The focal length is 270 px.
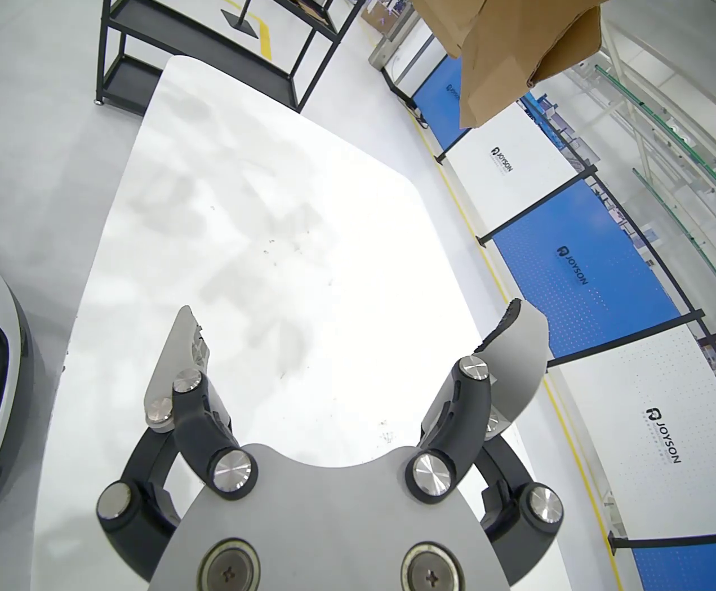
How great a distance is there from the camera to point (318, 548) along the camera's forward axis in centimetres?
5.0

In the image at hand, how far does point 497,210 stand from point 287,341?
3.298 metres

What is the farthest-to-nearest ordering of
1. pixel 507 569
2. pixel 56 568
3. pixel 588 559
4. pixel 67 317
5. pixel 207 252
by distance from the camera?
1. pixel 588 559
2. pixel 67 317
3. pixel 207 252
4. pixel 56 568
5. pixel 507 569

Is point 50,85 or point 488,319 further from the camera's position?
point 488,319

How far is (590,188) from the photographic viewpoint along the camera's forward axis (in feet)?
7.863

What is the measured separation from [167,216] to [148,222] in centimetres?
1.9

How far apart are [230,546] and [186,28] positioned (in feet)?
4.828

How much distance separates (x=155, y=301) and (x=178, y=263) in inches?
1.72

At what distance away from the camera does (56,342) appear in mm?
570

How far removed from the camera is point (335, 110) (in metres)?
2.142

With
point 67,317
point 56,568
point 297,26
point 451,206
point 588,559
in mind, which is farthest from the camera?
point 451,206

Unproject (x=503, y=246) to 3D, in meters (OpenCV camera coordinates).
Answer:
(1.501, -0.503, 2.954)

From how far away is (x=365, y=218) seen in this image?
48.0cm

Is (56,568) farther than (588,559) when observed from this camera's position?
No

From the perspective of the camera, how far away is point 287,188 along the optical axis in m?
0.386

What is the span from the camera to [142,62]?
3.103ft

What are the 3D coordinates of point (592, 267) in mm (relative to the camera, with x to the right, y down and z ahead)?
(1996, -233, 2374)

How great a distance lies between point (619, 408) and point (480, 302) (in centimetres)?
136.9

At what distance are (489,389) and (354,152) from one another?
23.50 inches

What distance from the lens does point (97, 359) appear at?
0.176 meters

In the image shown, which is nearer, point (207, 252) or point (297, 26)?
point (207, 252)

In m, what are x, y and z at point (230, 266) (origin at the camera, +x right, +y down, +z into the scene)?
(-0.140, -0.028, 0.274)

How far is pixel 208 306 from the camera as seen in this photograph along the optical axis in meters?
0.242
